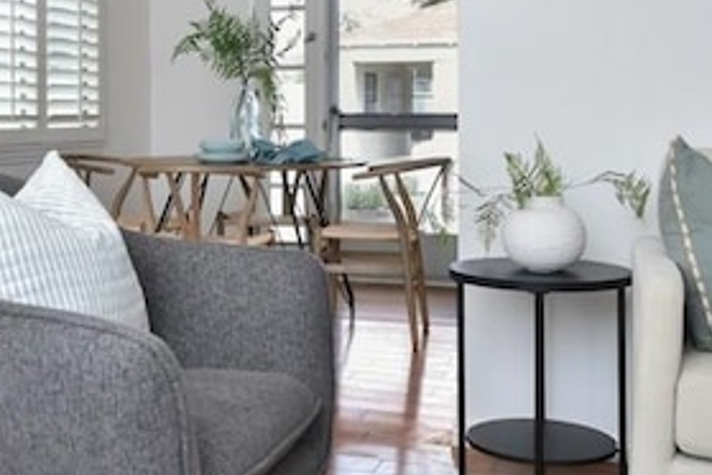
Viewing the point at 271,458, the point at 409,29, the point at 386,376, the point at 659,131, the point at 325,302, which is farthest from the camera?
the point at 409,29

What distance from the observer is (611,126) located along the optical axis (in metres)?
3.25

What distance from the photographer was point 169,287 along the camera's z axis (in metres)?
2.28

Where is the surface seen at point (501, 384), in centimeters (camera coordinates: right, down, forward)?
(42, 43, 340)

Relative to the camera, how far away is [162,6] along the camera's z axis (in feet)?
22.4

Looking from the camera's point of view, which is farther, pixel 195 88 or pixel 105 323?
pixel 195 88

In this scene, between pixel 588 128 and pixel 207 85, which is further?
pixel 207 85

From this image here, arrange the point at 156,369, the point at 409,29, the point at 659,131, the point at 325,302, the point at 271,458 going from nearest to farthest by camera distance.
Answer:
the point at 156,369
the point at 271,458
the point at 325,302
the point at 659,131
the point at 409,29

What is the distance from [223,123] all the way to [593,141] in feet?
12.2

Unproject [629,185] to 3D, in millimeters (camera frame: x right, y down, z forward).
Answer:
(754, -149, 3211)

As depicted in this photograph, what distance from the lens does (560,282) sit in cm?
287

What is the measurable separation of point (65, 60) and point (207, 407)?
4.35 m

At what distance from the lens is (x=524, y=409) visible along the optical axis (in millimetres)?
3398

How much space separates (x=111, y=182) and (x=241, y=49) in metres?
1.30

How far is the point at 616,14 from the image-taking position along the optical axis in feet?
10.6

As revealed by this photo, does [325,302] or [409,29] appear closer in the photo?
[325,302]

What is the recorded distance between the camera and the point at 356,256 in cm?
641

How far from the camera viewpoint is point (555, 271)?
2994 millimetres

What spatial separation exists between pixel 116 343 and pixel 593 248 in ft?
6.69

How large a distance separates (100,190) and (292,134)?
125 cm

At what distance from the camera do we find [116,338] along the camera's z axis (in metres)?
1.56

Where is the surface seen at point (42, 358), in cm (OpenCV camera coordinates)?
(-45, 18, 158)

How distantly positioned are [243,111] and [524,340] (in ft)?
6.96
